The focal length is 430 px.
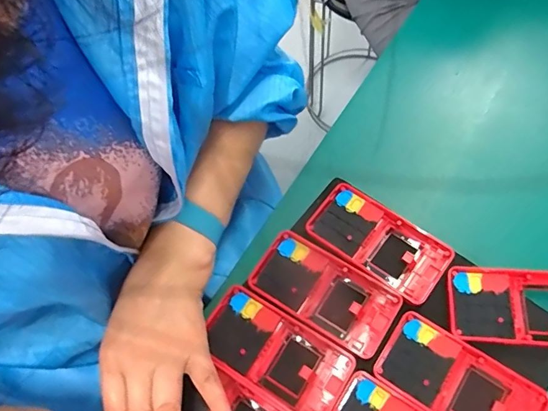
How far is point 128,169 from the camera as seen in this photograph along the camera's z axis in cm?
29.0

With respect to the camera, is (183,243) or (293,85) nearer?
(183,243)

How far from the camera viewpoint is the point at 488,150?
0.780 metres

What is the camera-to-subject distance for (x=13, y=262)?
259 millimetres

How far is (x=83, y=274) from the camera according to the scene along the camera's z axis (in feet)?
1.025

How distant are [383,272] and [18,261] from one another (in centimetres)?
27.1

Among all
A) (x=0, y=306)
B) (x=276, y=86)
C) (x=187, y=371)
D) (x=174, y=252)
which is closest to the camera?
(x=0, y=306)

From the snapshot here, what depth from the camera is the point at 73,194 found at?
0.274 meters

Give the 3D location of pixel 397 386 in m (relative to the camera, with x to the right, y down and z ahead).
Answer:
(0.095, 0.140, 0.319)

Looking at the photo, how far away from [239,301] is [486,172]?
0.615 m

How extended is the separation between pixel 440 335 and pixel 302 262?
12.9 cm

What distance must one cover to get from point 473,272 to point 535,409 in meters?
0.112

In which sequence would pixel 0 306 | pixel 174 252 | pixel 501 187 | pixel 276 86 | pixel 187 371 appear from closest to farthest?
1. pixel 0 306
2. pixel 187 371
3. pixel 174 252
4. pixel 276 86
5. pixel 501 187

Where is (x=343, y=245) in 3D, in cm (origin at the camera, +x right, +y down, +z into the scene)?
(6.3, 3.6, 37.8)

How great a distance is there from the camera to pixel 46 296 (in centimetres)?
28.5

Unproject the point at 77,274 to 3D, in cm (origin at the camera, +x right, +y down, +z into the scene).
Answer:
(-13.5, 4.8, 30.4)

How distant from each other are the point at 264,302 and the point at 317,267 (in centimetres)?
5.5

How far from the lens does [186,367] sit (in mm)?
317

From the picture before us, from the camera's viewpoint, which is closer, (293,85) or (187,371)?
(187,371)

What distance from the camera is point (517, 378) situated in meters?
0.314

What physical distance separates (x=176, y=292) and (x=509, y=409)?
0.900 feet

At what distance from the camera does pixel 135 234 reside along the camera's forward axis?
1.144ft

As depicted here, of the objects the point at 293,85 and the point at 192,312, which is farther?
the point at 293,85
